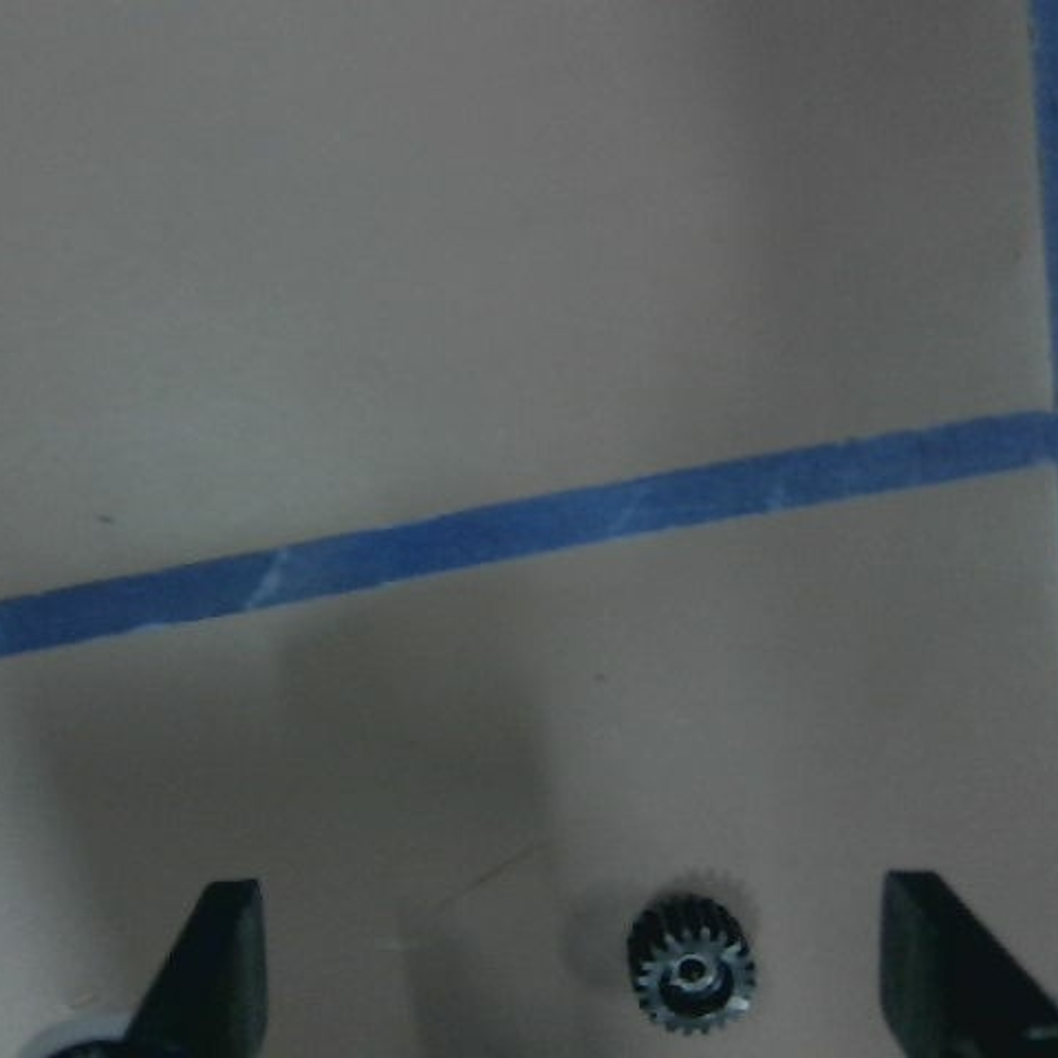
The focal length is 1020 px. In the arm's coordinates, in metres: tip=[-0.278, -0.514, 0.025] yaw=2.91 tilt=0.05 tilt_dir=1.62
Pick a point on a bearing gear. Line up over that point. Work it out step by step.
Bearing gear: pixel (688, 948)
Spot straight below the gripper: (554, 828)
Offset right in the image ≈ 0.023 m
Offset up in the image ≈ -0.021 m
Image right, in the arm's axes = (cos(yaw), sin(yaw)) = (cos(2.91), sin(2.91)) = (-0.973, 0.230)
Image up, in the arm's axes = (-sin(yaw), cos(yaw)) = (-0.230, -0.973)
Move = offset right × image right + offset up × image up = 0.023 × (-0.973, 0.230) + (-0.021) × (-0.230, -0.973) = (-0.018, 0.026) m
Target = tip + move = (-0.278, -0.514) + (-0.018, 0.026) = (-0.296, -0.488) m
Distance to move = √((-0.018)² + 0.026²) = 0.032 m
Already lined up (within 0.02 m)? 0.032 ≥ 0.02, so no
